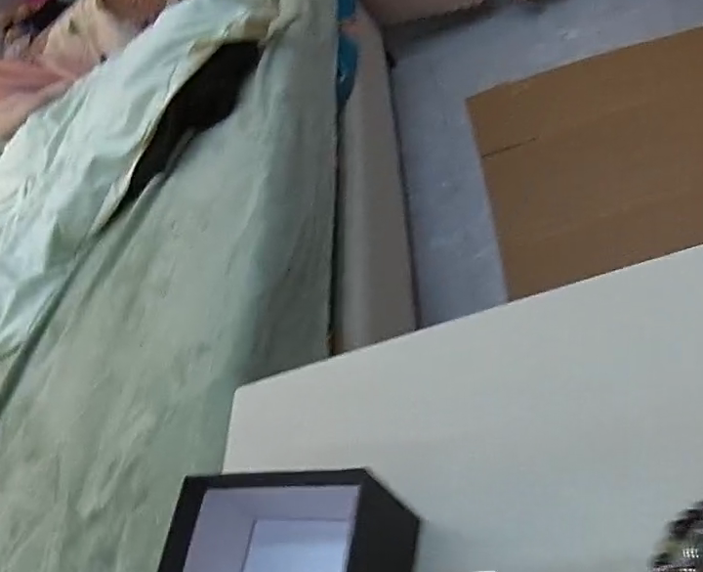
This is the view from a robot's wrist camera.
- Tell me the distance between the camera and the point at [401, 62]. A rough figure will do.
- Around 1588 mm
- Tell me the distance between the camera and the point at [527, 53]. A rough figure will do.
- Around 1326 mm
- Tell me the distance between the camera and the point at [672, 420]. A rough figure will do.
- Around 231 mm
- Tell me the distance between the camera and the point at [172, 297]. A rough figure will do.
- Around 520 mm
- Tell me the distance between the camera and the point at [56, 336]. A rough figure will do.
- Around 611 mm
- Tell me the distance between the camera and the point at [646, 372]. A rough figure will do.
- Around 252 mm
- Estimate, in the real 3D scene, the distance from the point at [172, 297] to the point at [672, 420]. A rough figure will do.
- Around 417 mm
